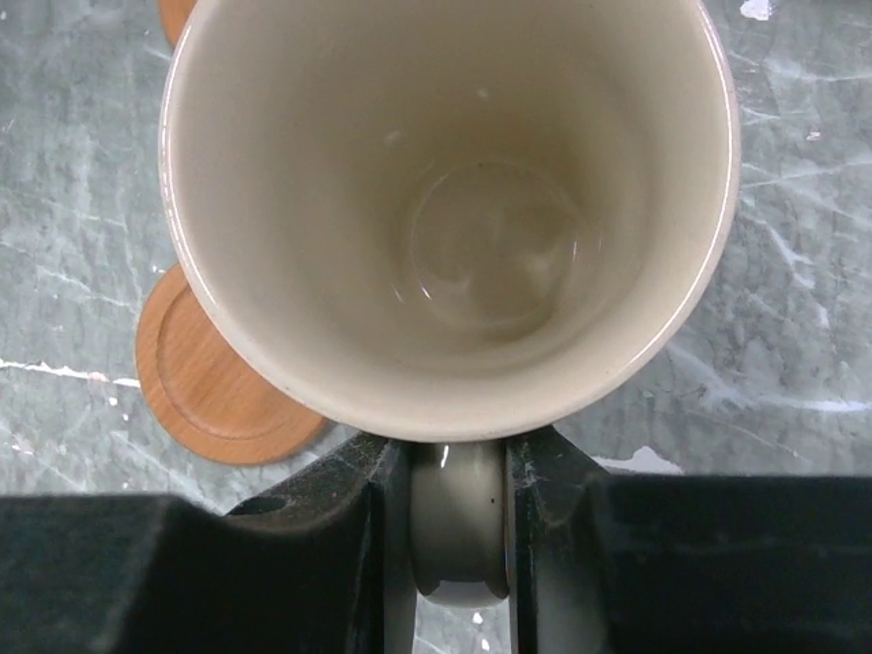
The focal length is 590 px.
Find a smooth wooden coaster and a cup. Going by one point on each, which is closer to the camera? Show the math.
Smooth wooden coaster: pixel (222, 409), depth ≈ 23.7 cm
Cup: pixel (450, 162), depth ≈ 17.5 cm
Compare the depths: 17.5 < 23.7
Answer: cup
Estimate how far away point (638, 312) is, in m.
0.101
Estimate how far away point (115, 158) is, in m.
0.250
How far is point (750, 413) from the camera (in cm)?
22.2
